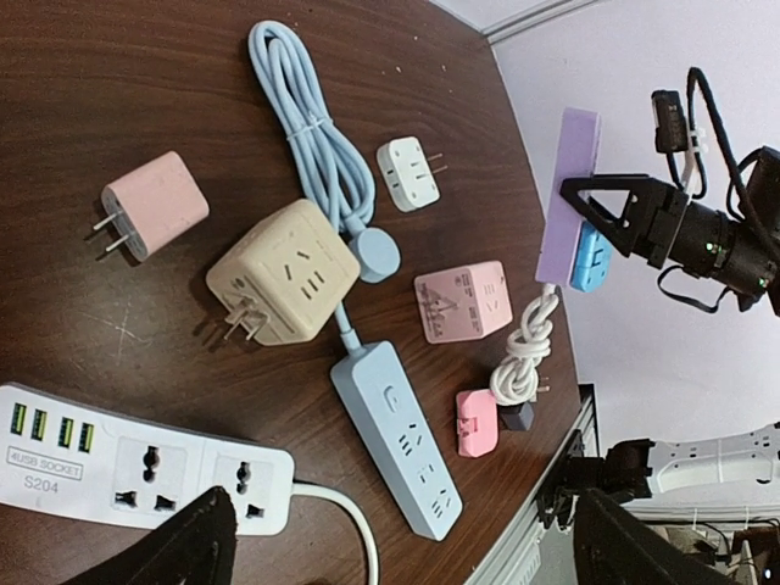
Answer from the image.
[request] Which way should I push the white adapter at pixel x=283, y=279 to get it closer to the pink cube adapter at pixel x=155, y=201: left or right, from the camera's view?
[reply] left
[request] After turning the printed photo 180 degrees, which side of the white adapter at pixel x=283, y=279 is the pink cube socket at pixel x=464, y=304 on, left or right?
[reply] left
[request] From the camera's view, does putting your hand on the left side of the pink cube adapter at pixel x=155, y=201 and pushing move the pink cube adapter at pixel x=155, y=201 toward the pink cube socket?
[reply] yes
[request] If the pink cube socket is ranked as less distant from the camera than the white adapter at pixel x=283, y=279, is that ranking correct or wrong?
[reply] wrong
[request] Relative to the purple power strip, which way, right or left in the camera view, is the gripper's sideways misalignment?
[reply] left
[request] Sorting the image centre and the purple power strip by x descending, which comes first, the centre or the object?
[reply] the object
